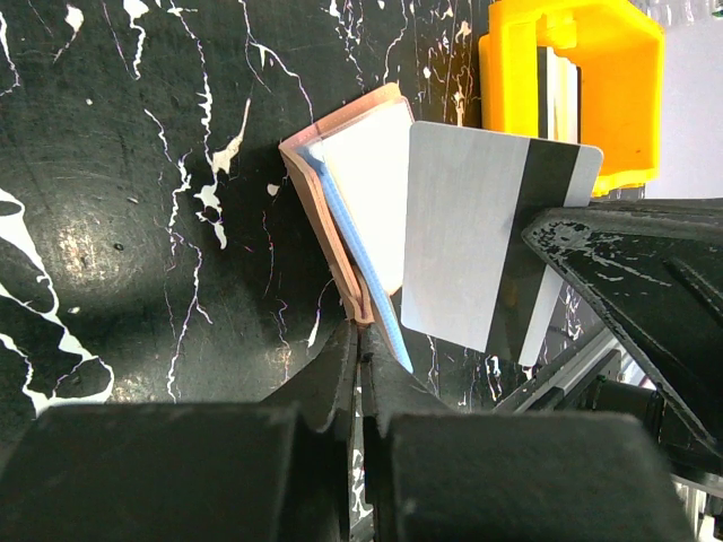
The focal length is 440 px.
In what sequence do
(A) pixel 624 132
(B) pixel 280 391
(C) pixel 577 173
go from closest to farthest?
(B) pixel 280 391, (C) pixel 577 173, (A) pixel 624 132

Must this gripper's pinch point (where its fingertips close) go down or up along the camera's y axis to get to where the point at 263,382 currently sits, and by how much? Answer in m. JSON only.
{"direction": "down", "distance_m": 0.030}

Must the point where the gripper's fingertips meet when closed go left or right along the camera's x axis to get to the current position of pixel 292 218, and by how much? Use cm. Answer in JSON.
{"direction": "left", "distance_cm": 3.2}

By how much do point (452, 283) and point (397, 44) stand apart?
16.3 centimetres

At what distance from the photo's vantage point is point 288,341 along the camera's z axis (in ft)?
0.697

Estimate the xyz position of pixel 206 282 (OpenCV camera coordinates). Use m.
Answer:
(-0.065, 0.003, 0.181)

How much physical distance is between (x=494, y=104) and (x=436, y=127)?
0.177m

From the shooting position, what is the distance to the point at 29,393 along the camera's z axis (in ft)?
0.464

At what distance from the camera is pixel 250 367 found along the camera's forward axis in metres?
0.198

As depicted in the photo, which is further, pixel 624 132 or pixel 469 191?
pixel 624 132

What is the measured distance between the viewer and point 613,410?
470 mm

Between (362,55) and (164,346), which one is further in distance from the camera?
(362,55)

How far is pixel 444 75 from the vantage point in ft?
0.925

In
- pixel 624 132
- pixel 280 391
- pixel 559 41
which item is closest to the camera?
pixel 280 391

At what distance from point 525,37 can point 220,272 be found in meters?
0.231

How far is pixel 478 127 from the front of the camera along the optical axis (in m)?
0.315

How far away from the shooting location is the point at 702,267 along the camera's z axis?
10.8 centimetres

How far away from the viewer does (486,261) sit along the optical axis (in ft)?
0.485

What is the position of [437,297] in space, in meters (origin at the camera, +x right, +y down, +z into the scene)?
(0.028, 0.008, 0.165)

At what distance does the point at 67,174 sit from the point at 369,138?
0.431ft

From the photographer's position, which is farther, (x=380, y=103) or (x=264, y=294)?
(x=380, y=103)

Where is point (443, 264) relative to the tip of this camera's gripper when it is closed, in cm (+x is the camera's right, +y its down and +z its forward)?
(3.0, -2.3, 0.7)

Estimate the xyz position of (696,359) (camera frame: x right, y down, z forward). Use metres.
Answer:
(0.092, 0.023, 0.120)

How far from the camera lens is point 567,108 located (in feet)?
1.174

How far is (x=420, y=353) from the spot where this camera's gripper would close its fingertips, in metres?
0.147

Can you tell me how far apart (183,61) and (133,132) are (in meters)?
0.035

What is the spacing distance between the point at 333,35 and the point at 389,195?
0.084 m
